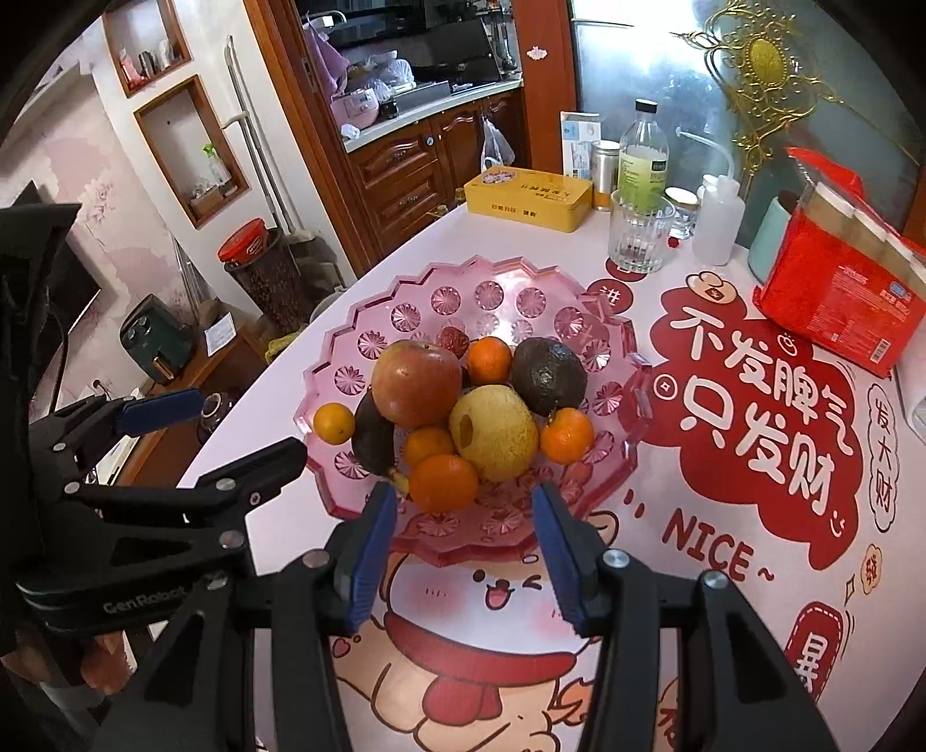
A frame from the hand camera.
Mirror the photo across its vertical centre line. From the blackened banana, which way is the dark avocado now, right or left?
Answer:
Left
Assuming the lens faces south, is the dark avocado west or east of the blackened banana?
Answer:
West
